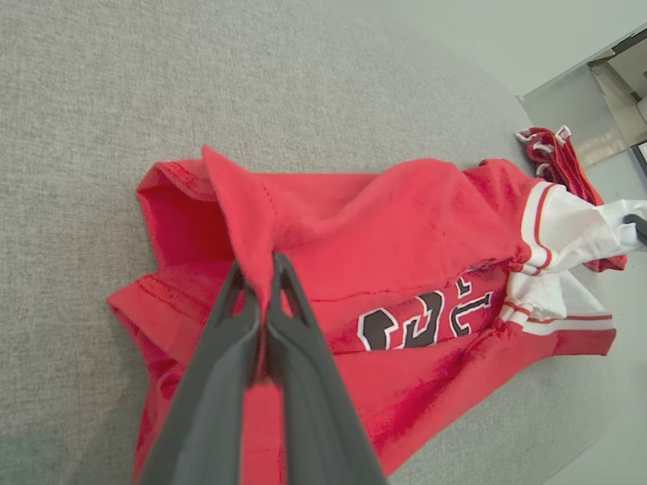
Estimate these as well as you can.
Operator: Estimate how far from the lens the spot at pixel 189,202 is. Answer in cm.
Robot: about 16.8 cm
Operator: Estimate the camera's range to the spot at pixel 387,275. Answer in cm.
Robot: about 22.4 cm
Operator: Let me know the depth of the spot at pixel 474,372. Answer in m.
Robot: about 0.268 m
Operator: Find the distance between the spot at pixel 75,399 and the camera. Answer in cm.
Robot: about 12.8 cm
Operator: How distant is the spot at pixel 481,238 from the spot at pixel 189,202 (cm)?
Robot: about 21.1 cm
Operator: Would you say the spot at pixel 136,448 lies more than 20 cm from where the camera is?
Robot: no
